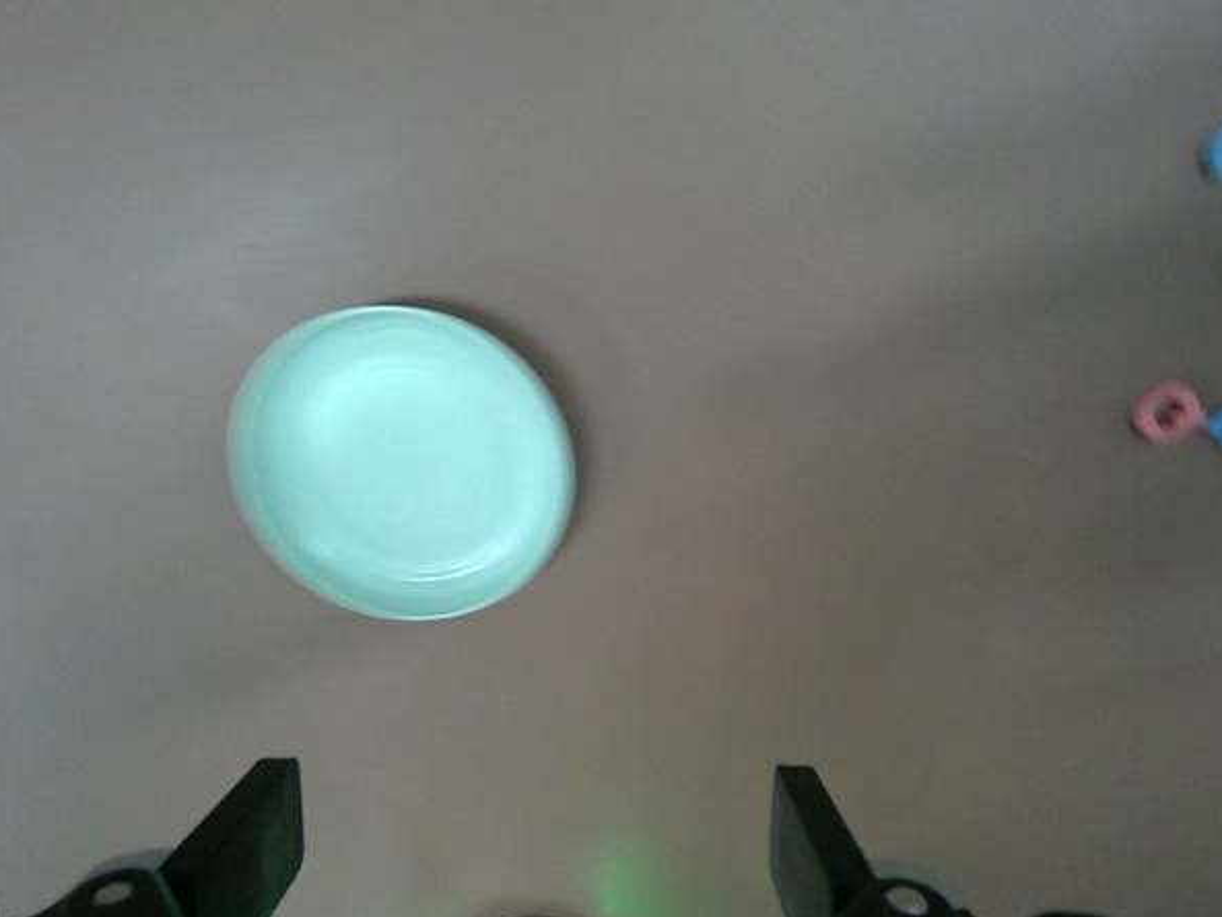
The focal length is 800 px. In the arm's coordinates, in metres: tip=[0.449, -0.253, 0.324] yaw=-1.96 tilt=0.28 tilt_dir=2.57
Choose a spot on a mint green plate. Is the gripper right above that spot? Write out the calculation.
Mint green plate: pixel (398, 444)
Spot straight below the gripper: (599, 408)
Offset right in the picture ≈ -0.124 m
Offset up in the picture ≈ -0.020 m
Picture right, in the arm's axes = (cos(yaw), sin(yaw)) = (cos(-1.96), sin(-1.96)) = (-0.379, -0.925)
Picture up, in the arm's axes = (-sin(yaw), cos(yaw)) = (0.925, -0.379)
Move = offset right × picture right + offset up × picture up = -0.124 × (-0.379, -0.925) + (-0.020) × (0.925, -0.379) = (0.028, 0.122) m
Goal = tip + move = (0.449, -0.253) + (0.028, 0.122) = (0.477, -0.131) m
Distance to move = √(0.028² + 0.122²) = 0.125 m
Lined up (within 0.02 m)? 0.125 ≥ 0.02, so no
